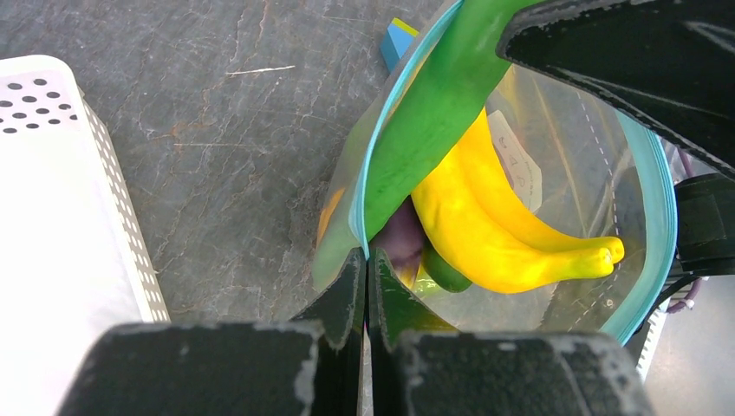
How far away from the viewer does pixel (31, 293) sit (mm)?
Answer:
285 millimetres
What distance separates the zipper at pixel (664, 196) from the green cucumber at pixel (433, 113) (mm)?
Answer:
135 millimetres
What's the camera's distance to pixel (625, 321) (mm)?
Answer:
179 millimetres
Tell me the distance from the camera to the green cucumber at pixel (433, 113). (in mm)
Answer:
149 millimetres
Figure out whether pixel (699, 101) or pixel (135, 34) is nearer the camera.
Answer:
Pixel (699, 101)
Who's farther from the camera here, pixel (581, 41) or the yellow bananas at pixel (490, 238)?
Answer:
The yellow bananas at pixel (490, 238)
